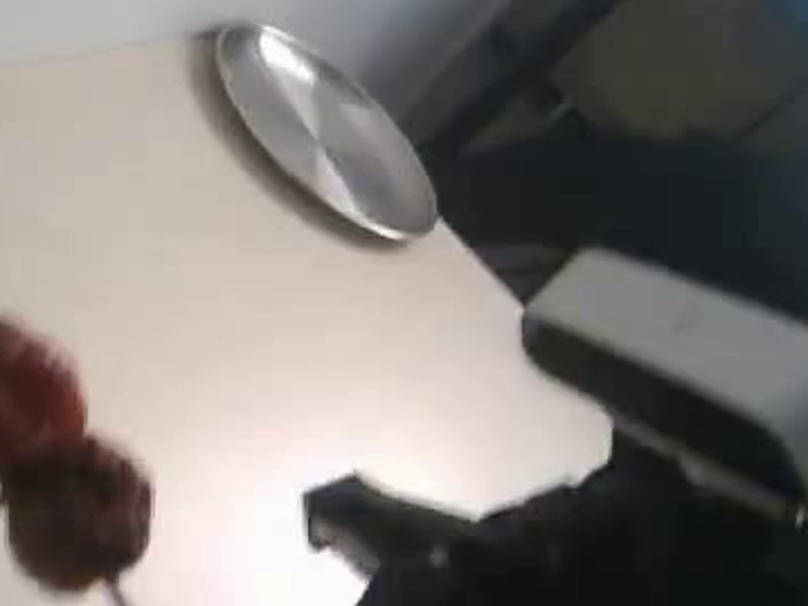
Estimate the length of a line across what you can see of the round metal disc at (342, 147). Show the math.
True size ≈ 20.2 cm
Opposite edges: (219, 35), (430, 227)
Apparent size = √((430 − 219)² + (227 − 35)²) = 285 px
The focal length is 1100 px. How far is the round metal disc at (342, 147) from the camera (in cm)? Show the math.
Depth = focal length × true size ÷ apparent size = 1100 × 20.2 ÷ 285 = 78.0 cm
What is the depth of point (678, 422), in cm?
18.1
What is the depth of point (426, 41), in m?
1.342
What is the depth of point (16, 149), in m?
0.548
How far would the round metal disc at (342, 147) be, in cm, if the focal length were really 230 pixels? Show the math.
Depth = focal length × true size ÷ apparent size = 230 × 20.2 ÷ 285 = 16.3 cm
